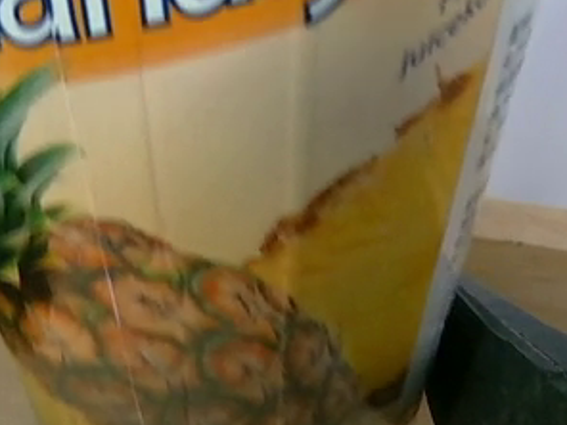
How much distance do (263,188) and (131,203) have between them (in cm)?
1.3

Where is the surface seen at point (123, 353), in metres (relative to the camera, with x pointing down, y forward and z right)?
(0.018, 0.094, -0.020)

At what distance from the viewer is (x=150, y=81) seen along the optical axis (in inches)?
2.48

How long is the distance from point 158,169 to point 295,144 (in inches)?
0.52

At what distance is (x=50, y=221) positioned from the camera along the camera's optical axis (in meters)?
0.077

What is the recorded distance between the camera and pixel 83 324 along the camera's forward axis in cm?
9.1

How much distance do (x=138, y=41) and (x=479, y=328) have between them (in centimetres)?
7.4

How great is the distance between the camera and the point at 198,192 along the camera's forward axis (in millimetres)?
73

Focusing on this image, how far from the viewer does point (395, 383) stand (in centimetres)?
11.1

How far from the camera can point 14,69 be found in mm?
63

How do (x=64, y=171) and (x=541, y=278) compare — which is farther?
(x=541, y=278)

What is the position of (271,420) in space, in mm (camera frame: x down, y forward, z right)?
(28, 104, -2)

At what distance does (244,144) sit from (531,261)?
0.128 metres

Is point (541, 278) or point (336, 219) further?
point (541, 278)

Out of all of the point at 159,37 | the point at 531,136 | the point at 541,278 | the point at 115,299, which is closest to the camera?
the point at 159,37

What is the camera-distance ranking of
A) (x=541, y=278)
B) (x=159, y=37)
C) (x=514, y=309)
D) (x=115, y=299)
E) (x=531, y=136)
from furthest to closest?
1. (x=531, y=136)
2. (x=541, y=278)
3. (x=514, y=309)
4. (x=115, y=299)
5. (x=159, y=37)

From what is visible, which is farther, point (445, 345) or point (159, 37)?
point (445, 345)

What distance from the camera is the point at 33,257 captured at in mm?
83

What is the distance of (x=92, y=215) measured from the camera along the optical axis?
7.6 cm

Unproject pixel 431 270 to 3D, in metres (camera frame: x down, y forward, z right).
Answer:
(0.007, 0.094, 0.018)

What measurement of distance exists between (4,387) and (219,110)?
0.160m

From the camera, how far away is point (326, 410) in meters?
0.106

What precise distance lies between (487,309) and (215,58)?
7.3 centimetres
